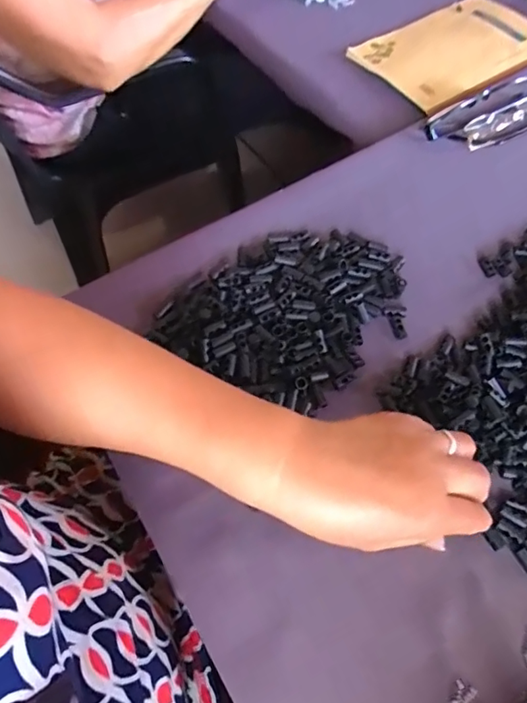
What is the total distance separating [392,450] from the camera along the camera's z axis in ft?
0.904

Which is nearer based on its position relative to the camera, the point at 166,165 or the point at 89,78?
the point at 89,78

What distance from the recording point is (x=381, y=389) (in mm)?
373

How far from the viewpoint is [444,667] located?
11.44 inches

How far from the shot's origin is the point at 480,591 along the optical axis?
0.308m

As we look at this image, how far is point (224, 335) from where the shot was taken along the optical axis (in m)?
0.382

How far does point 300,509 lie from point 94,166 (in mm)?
695

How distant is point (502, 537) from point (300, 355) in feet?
0.604

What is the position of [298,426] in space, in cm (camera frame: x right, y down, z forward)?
(2.0, 4.3, 28.6)

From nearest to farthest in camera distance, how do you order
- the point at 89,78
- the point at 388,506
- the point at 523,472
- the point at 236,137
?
the point at 388,506
the point at 523,472
the point at 89,78
the point at 236,137

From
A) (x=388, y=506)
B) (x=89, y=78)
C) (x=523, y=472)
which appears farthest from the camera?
(x=89, y=78)

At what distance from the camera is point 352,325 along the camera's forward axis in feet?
1.286

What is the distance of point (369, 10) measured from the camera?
64.6cm

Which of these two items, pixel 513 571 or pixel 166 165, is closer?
pixel 513 571

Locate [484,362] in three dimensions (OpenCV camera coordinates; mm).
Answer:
(166, 8, 369)

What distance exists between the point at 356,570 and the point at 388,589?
2.3 centimetres

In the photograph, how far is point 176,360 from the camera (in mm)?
302

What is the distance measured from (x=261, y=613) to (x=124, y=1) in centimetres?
61.7

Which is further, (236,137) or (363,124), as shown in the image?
(236,137)

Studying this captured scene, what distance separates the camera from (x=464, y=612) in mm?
303

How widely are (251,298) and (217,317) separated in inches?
1.25

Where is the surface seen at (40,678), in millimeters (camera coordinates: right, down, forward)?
(-86, 126, 195)

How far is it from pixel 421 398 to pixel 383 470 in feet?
0.367
